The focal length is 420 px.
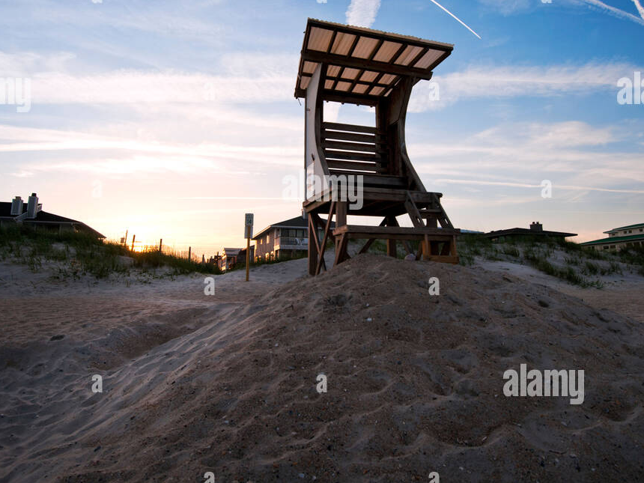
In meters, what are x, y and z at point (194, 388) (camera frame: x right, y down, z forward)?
(-1.19, 1.36, 3.99)

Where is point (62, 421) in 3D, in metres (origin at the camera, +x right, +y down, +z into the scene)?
(-2.84, 1.97, 4.71)

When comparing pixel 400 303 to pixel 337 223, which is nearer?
pixel 400 303

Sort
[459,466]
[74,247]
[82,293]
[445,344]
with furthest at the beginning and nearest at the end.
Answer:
[74,247] > [82,293] > [445,344] > [459,466]

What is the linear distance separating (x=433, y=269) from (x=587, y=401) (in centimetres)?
249

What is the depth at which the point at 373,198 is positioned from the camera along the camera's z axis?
6.70 metres

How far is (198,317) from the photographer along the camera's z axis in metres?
9.20

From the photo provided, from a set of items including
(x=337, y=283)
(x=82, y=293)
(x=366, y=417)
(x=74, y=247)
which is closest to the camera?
(x=366, y=417)

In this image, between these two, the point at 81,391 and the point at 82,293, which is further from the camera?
the point at 82,293

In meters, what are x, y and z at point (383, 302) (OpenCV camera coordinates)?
(0.68, 0.66, 4.70)

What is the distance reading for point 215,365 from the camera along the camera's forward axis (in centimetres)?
438

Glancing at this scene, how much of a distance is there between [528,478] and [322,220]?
18.7ft

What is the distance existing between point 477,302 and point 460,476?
8.90 feet

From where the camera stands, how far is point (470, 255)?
18.9 meters

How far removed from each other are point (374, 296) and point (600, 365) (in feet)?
7.36

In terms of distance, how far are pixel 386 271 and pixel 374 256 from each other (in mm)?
677

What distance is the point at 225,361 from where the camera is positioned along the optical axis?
4.33 metres

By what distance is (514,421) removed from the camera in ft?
10.0

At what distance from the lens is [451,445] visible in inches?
109

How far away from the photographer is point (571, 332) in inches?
182

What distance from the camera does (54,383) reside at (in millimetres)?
5897

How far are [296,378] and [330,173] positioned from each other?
3957 millimetres

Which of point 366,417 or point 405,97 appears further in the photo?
point 405,97
